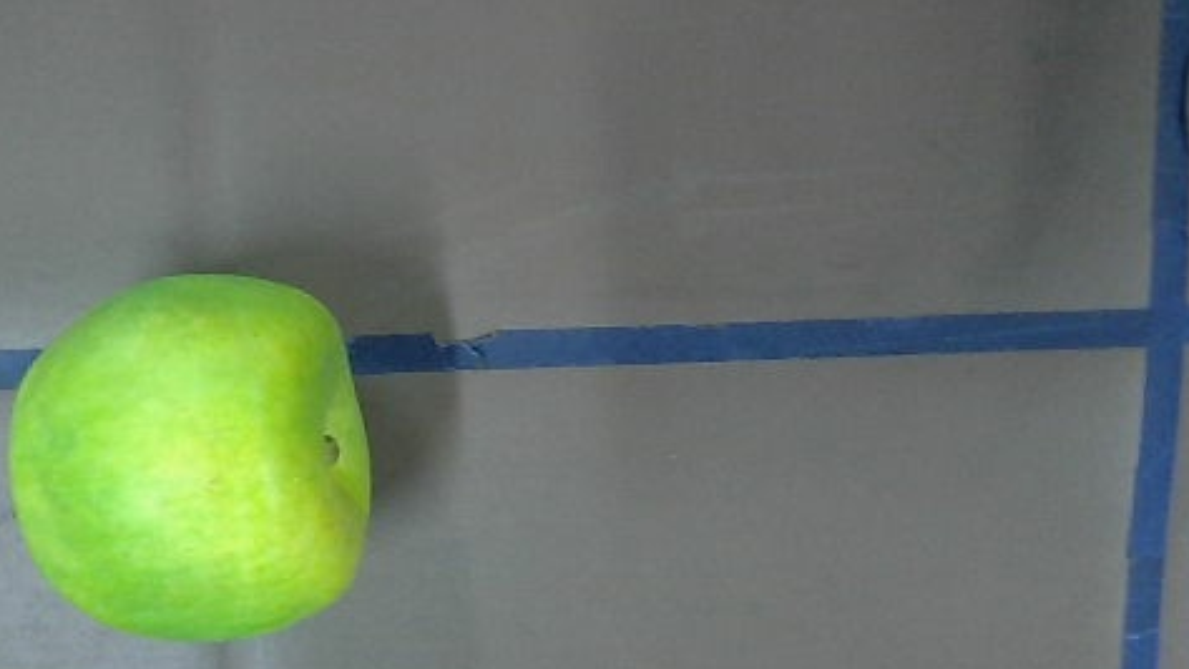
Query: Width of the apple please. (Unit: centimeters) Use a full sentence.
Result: A gripper closing on the apple needs an opening of about 7.8cm.
